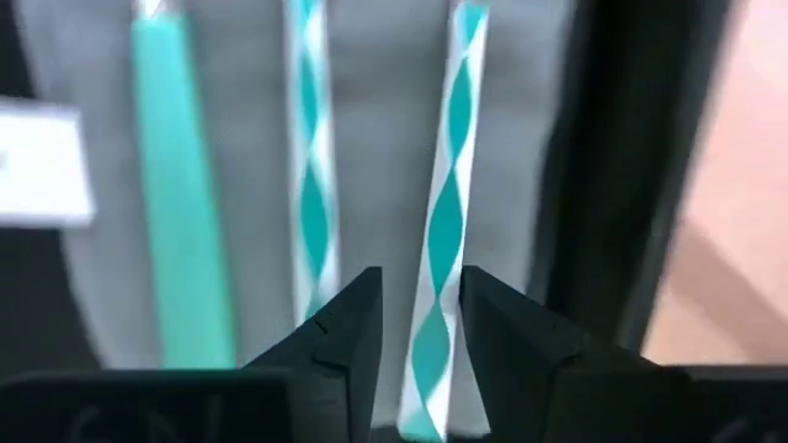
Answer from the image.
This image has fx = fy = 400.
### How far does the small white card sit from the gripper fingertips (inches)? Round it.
About 4 inches

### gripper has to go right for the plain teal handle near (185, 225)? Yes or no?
No

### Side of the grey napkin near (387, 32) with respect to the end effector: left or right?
Left

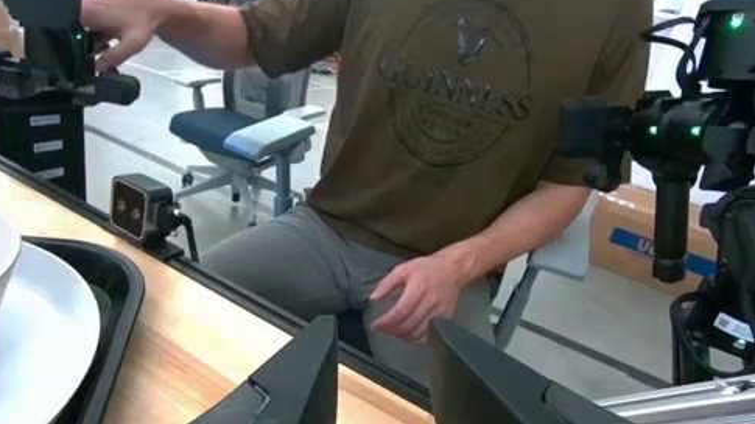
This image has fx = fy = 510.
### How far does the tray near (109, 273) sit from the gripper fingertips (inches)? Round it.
About 12 inches

